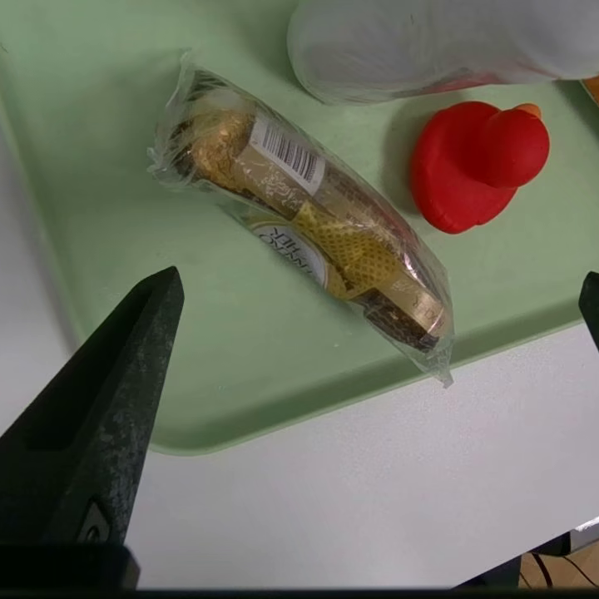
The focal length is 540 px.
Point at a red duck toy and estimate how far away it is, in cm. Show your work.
Location: (481, 152)
Opposite edges: (411, 167), (542, 167)
Size in pixels = 542 - 411 = 131 px
Physical size ≈ 4.5 cm
Distance = focal length × physical size / size in pixels = 540 × 4.5 / 131 = 18.5 cm
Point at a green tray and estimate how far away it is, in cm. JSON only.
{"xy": [281, 356], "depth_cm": 21.3}
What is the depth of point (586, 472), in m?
0.30
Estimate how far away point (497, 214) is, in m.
0.21
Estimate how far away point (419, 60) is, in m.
0.12
